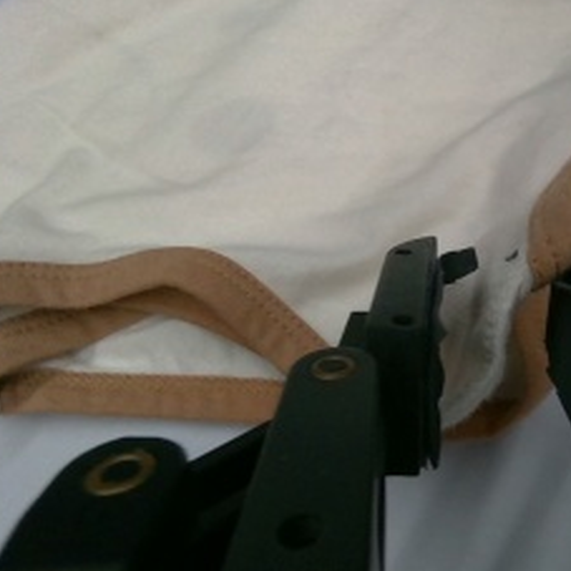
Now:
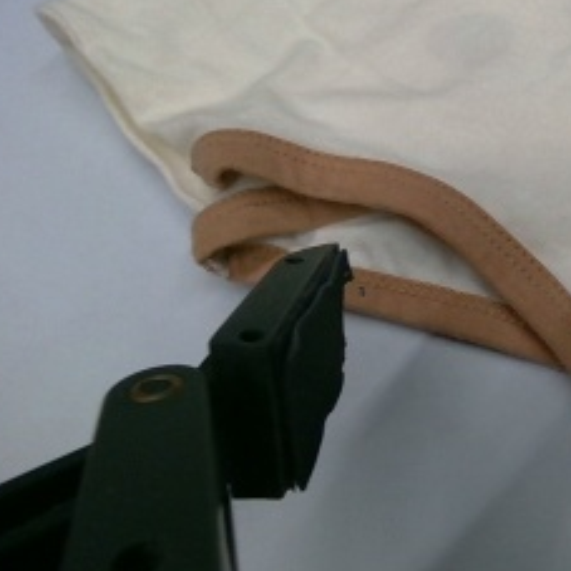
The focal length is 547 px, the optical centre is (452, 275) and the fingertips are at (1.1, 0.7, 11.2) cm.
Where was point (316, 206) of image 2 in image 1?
[92, 319]
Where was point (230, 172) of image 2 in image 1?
out of view
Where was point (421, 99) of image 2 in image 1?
[185, 192]
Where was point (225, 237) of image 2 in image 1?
out of view
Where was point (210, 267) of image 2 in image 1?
out of view
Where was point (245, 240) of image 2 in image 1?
[8, 371]
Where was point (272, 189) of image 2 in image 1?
[37, 313]
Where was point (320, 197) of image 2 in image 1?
[89, 305]
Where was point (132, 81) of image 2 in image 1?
out of view
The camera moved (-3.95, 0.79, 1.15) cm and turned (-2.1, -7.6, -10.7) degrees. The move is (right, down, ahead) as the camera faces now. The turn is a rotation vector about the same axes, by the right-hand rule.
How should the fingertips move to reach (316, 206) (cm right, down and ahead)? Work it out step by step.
Same point in image 1: (92, 319)
Lens distortion: small
With the camera's turn undone = (92, 319) rotated by (2.1, 7.6, 10.7) degrees = (188, 240)
Shift in x = 188 - 316 = -128 px
Pixels from centre = 188 - 452 = -264 px
Depth = (focal length × move right - pixels from centre × move ahead) / shift = (547 × (-3.95) - (-264) × 1.15) / (-128) = (-2160.65 - (-303.6)) / (-128) = -1857.05 / (-128) = 14.5 cm
Right of the camera = (x - centre x) × depth / focal length = (316 - 452) × 14.5 / 547 = -3.6 cm
Down from the camera = (y - centre y) × depth / focal length = (206 - 275) × 14.5 / 547 = -1.8 cm
From the fingertips = (right, down, depth) - fingertips = (-3.6, -1.8, 14.5) - (1.1, 0.7, 11.2) = (-4.7, -2.5, 3.3) cm
Is that point where the fingertips would close? no
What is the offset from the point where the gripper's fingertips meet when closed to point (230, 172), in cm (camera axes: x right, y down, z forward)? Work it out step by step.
Same point in image 1: out of view, so can't triangulate
Estimated depth ≈ 13.0 cm
Right of the camera = (x - centre x) × depth / focal length = (230 - 452) × 13.0 / 547 = -5.3 cm
Down from the camera = (y - centre y) × depth / focal length = (172 - 275) × 13.0 / 547 = -2.4 cm
From the fingertips = (right, down, depth) - fingertips = (-5.3, -2.4, 13.0) - (1.1, 0.7, 11.2) = (-6.4, -3.1, 1.8) cm
Is that point where the fingertips would close? no
